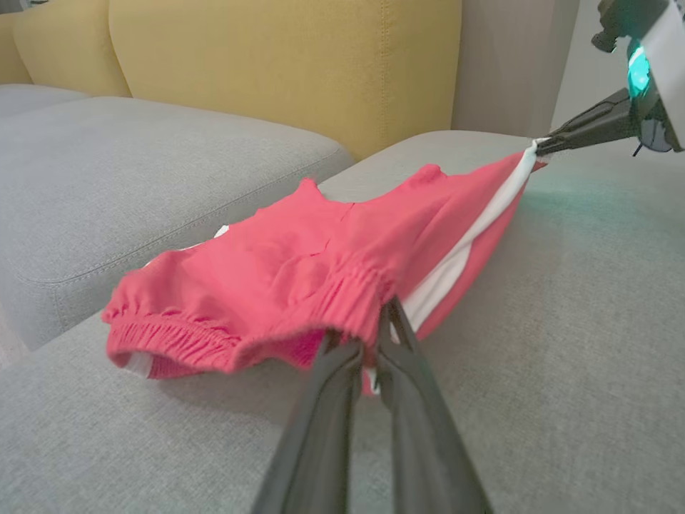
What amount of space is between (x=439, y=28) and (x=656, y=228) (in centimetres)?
57.3

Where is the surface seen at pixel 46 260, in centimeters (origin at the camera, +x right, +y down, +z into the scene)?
(-33.9, 0.5, 41.4)

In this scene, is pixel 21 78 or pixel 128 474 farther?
pixel 21 78

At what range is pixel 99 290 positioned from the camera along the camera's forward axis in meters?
0.409

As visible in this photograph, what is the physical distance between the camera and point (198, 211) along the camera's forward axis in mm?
487

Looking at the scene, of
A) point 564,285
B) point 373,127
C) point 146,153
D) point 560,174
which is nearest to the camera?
point 564,285

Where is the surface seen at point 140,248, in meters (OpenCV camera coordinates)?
(-0.243, -0.009, 0.437)

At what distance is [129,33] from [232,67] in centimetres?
52.6

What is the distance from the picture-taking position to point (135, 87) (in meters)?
1.254

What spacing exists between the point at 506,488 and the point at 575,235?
23.3 cm

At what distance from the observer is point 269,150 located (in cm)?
61.5

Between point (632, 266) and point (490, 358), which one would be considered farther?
point (632, 266)

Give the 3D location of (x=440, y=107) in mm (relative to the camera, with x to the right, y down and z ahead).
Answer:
(221, -335, 781)

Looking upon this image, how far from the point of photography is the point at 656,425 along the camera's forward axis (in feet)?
0.526

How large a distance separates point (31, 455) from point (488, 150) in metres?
0.547

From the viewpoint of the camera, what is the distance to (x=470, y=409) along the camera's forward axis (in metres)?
0.171

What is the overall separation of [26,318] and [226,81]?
715 millimetres

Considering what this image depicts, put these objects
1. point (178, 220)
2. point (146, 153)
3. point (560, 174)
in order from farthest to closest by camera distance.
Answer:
point (146, 153) → point (178, 220) → point (560, 174)

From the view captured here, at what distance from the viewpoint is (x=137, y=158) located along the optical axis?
1.907 feet

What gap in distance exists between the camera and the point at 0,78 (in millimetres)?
1837

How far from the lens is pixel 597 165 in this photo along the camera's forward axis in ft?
1.380

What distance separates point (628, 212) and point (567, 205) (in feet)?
0.195

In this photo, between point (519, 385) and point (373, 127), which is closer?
point (519, 385)
